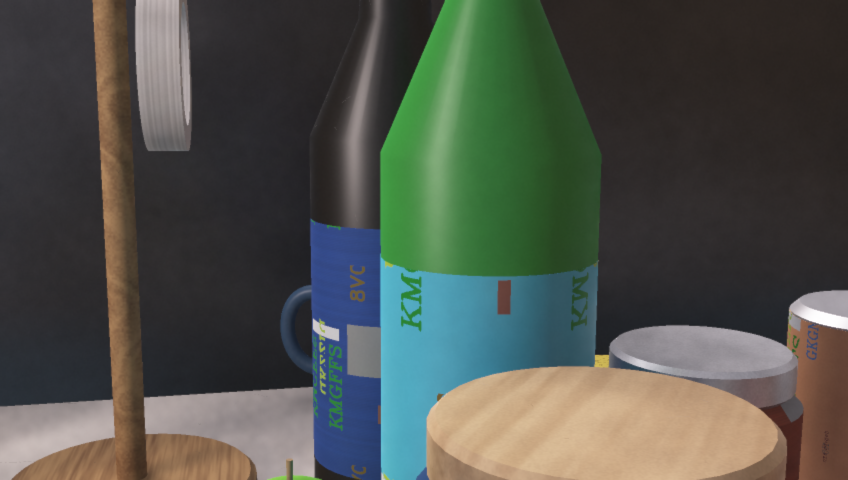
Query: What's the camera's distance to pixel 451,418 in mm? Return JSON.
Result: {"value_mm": 220}
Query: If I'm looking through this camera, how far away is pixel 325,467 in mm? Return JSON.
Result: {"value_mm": 428}
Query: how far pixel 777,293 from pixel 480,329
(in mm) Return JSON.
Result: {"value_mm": 653}
